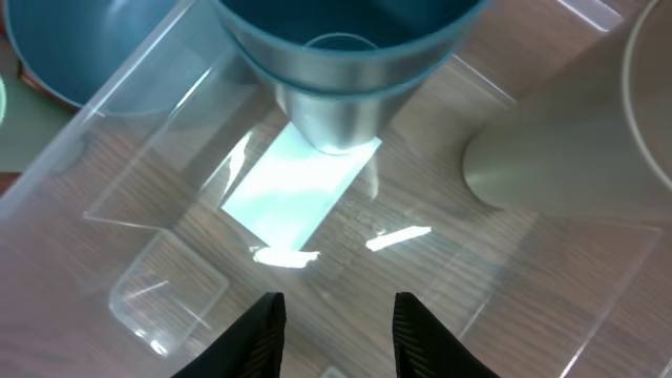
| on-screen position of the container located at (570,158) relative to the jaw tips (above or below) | above |
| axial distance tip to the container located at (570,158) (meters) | 0.06 |
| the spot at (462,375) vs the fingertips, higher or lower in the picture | lower |
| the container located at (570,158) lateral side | right |
